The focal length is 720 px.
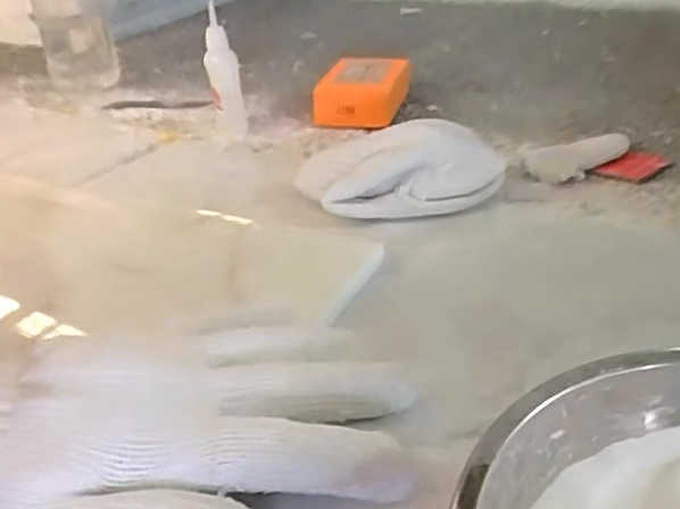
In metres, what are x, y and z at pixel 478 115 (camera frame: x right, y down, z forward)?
(0.109, -0.110, 0.566)

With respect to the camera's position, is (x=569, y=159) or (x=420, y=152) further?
(x=569, y=159)

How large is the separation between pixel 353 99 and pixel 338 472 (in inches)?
13.87

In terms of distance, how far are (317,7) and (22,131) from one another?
1.487 feet

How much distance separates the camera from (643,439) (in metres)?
0.21

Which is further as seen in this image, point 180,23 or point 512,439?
point 180,23

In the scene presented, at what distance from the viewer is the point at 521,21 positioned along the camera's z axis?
30.27 inches

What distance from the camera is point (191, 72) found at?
743mm

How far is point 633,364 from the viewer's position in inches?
8.20

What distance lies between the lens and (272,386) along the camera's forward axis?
0.26 metres

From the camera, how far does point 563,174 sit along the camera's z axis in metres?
0.44

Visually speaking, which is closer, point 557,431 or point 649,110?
point 557,431

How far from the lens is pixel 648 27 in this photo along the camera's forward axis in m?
0.73

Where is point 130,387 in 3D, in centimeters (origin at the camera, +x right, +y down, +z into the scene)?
(-6.8, 4.3, 23.3)

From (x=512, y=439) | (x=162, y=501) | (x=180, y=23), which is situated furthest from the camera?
(x=180, y=23)

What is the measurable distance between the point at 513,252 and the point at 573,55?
1.233ft

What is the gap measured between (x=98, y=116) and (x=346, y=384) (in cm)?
44.5

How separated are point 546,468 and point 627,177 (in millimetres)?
287

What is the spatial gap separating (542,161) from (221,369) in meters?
0.28

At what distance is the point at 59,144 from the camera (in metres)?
0.55

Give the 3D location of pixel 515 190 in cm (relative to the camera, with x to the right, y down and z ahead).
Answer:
(10.8, -3.9, 43.9)

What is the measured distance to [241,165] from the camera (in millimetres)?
496

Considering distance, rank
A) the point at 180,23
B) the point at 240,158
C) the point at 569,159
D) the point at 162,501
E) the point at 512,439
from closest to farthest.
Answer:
the point at 512,439 < the point at 162,501 < the point at 569,159 < the point at 240,158 < the point at 180,23
